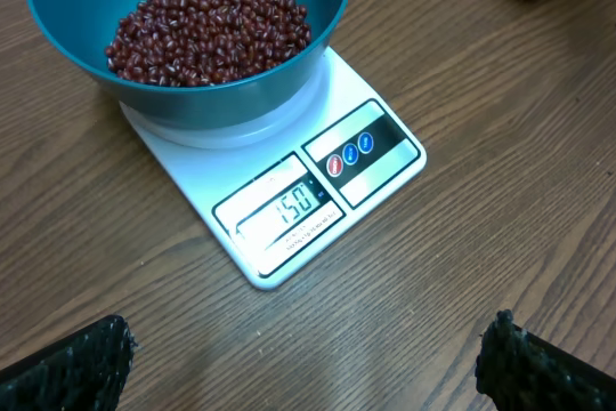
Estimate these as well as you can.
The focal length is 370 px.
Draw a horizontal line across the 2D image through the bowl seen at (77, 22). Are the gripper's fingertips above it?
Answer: no
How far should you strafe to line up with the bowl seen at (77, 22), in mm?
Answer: left: 133mm
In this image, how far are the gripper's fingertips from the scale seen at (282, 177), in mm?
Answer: 157mm
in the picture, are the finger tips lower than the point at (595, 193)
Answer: yes
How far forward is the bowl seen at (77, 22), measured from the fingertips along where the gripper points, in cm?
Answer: 16.1cm
